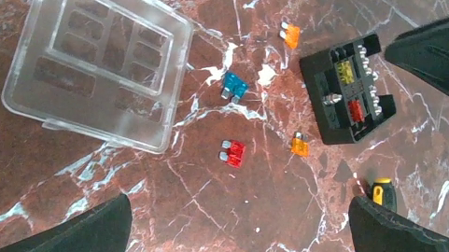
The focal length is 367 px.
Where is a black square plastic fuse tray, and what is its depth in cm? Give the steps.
Location: (349, 91)
Opposite edges: (337, 46), (365, 136)
Size in the image = √((365 − 337)² + (136 − 46)²) = 94 px
Actual size ≈ 8.6 cm
Distance from the camera = focal length × actual size / size in the image = 367 × 8.6 / 94 = 33.6 cm
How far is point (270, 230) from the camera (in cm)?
28.8
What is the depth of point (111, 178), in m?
0.209
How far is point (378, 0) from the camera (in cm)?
41.8
